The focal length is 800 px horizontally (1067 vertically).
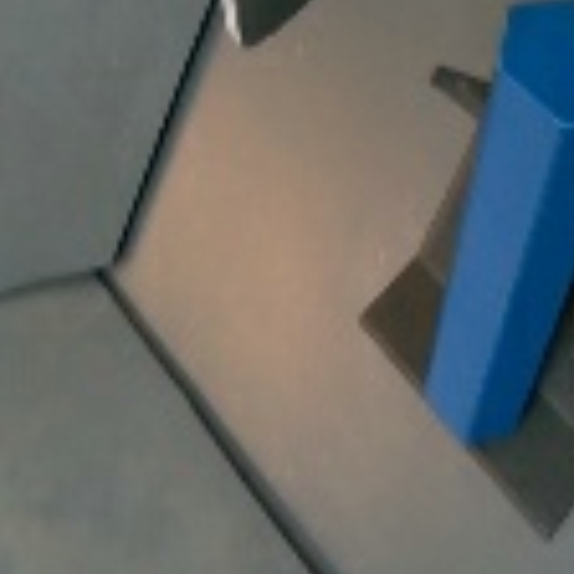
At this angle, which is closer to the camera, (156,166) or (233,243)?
(233,243)

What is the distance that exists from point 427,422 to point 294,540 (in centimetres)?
10.5

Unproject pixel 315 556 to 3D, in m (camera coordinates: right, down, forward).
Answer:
(0.017, 0.117, 0.461)

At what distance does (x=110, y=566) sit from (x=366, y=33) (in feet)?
0.867

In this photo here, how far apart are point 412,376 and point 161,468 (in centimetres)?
17.9

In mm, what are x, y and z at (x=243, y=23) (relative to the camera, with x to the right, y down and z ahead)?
(-8, -38, 158)

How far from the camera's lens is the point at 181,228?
0.505 metres

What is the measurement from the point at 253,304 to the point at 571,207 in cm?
24.4

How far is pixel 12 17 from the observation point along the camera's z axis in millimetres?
475

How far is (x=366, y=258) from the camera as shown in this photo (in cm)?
42.9

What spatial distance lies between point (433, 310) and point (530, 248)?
0.395ft

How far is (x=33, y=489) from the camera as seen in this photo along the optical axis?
0.489 m

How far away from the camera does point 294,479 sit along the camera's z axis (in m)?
0.466

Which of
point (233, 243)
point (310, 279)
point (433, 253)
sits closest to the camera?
point (433, 253)

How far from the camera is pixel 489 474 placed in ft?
1.168

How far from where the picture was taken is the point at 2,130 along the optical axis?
1.640 feet

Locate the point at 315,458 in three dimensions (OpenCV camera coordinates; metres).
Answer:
(0.017, 0.074, 0.457)

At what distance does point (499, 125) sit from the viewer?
0.844 ft

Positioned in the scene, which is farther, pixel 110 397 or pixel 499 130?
pixel 110 397

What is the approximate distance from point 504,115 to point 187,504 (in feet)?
0.950

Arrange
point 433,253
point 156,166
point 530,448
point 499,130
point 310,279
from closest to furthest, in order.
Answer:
point 499,130
point 530,448
point 433,253
point 310,279
point 156,166

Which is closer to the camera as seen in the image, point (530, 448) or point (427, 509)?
point (530, 448)

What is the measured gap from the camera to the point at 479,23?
1.262 ft
